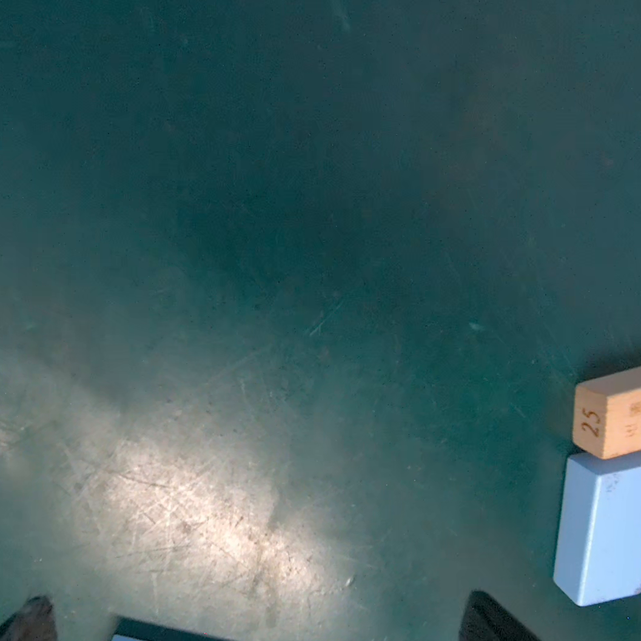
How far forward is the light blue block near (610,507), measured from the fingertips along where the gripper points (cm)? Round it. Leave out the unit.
5
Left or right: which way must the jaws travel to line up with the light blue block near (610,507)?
right
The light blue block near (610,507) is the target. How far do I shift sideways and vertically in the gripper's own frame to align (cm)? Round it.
13 right; 3 down
